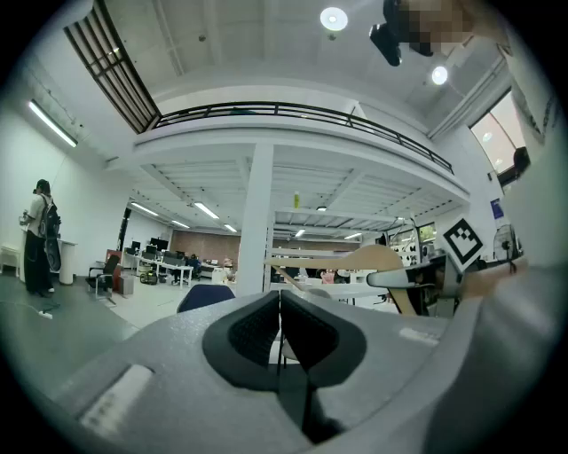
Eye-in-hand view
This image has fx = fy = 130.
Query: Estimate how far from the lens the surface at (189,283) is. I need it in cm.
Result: 424 cm
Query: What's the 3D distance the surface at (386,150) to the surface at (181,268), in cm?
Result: 609 cm
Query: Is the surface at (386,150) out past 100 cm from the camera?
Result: yes
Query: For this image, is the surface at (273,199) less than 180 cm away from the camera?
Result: no
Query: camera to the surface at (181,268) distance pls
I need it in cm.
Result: 382 cm
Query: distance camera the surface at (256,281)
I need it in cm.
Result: 111 cm
